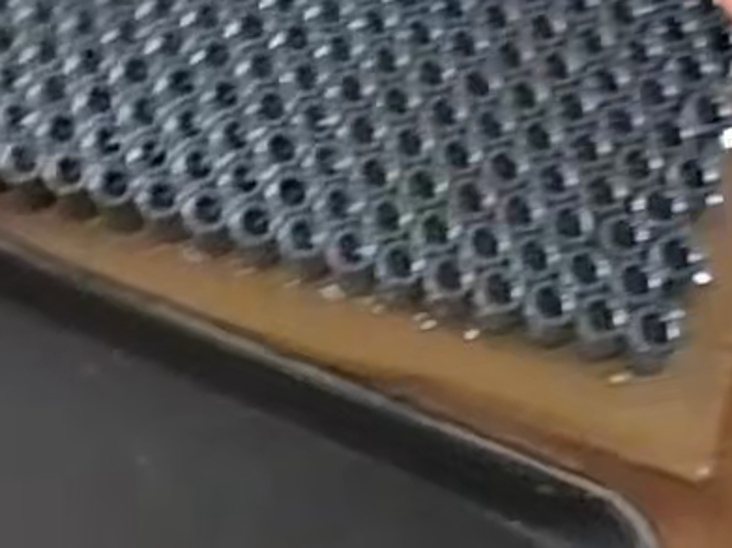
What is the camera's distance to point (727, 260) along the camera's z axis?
38.1cm

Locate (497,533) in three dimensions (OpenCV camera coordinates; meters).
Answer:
(0.035, 0.070, 0.359)

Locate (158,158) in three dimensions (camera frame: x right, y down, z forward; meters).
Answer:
(-0.061, -0.034, 0.376)

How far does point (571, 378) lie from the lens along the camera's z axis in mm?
371

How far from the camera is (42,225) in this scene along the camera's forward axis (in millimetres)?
377

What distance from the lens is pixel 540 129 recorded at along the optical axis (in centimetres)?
37.8

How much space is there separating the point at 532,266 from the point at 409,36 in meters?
0.082

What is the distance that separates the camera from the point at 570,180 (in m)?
0.372

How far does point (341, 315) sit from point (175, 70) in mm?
90

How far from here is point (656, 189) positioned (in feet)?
1.216

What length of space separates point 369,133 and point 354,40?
3.2 cm

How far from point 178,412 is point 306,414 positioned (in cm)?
3.5

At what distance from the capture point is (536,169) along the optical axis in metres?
0.373

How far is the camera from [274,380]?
366 millimetres

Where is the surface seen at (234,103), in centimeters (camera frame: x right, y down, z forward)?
(-3.9, -5.1, 38.1)

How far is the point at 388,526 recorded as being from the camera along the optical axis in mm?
362

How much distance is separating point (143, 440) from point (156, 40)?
0.121 metres

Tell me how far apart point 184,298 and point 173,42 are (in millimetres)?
81
